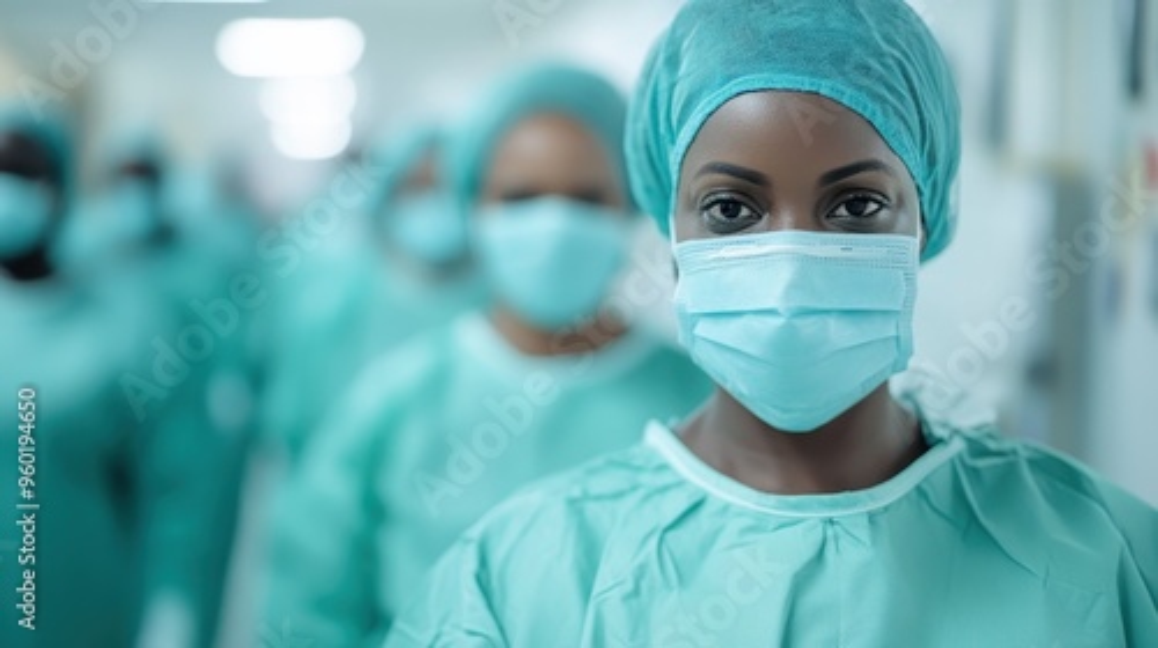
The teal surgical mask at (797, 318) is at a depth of 1.21 m.
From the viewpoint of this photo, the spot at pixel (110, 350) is 1.66 m away.
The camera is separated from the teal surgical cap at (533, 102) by 1.61 m.
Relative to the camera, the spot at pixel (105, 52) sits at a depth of 1.61 m.
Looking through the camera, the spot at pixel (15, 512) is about 1.52 m away.
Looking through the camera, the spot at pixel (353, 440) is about 1.66 m away.
